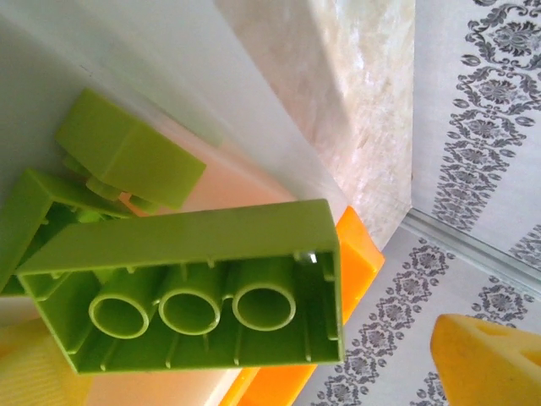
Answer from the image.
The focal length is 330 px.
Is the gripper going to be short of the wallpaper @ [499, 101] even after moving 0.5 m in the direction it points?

No.

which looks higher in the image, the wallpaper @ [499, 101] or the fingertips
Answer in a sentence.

The wallpaper @ [499, 101] is higher in the image.

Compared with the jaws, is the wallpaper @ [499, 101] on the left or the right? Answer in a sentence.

To grasp the wallpaper @ [499, 101], the jaws have to slide right.

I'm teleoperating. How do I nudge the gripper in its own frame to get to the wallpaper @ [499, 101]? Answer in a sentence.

The TCP reaches the wallpaper @ [499, 101] after a tool-frame translation of 0.208 m right, 0.026 m up and 0.238 m forward.

